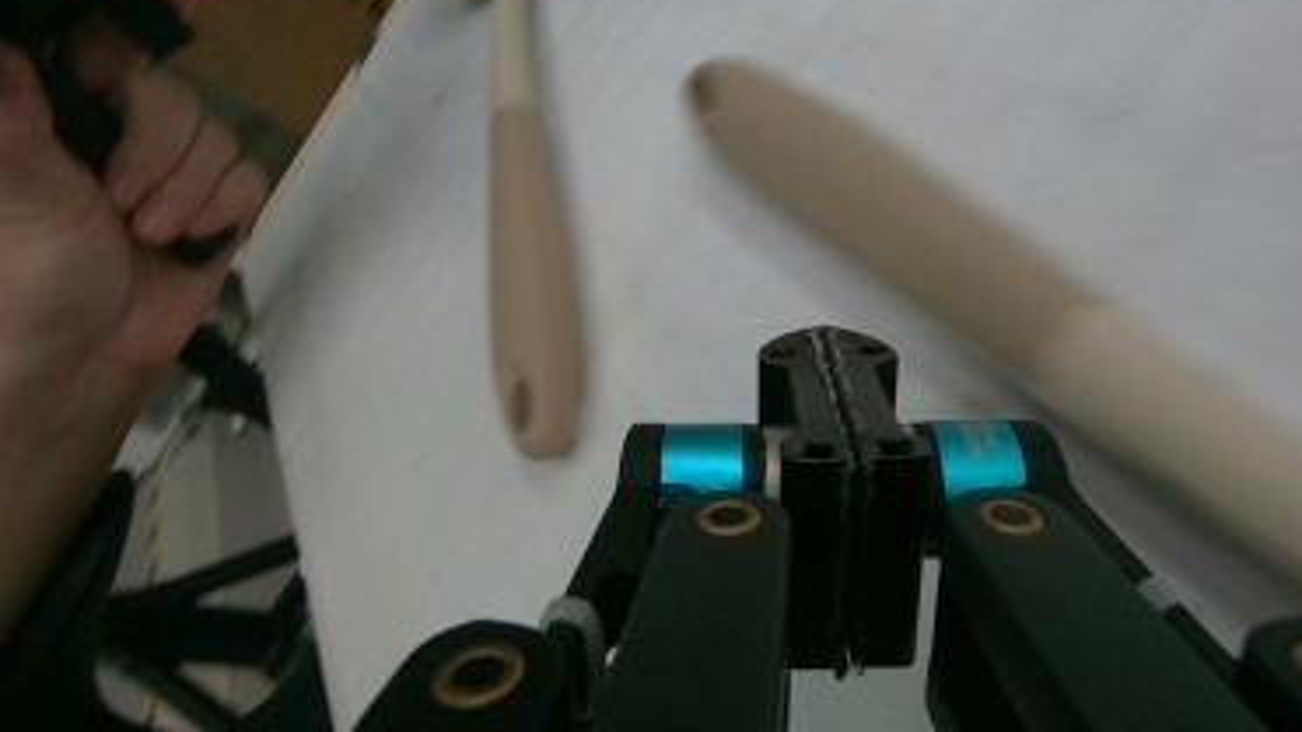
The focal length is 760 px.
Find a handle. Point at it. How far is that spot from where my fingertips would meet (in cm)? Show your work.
Where the fingertips would meet: pixel (802, 411), depth ≈ 11.2 cm
Handle: pixel (1153, 404), depth ≈ 9.8 cm
Forward = object depth − fingertip depth = 9.8 − 11.2 = -1.4 cm
Right of the fingertips ≈ 4.4 cm
Down from the fingertips ≈ -0.2 cm
Distance = √(forward² + right² + down²) = √((-1.4)² + 4.4² + (-0.2)²) = 4.6 cm
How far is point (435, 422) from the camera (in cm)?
22.9
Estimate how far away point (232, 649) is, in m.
1.209
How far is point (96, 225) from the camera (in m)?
0.256
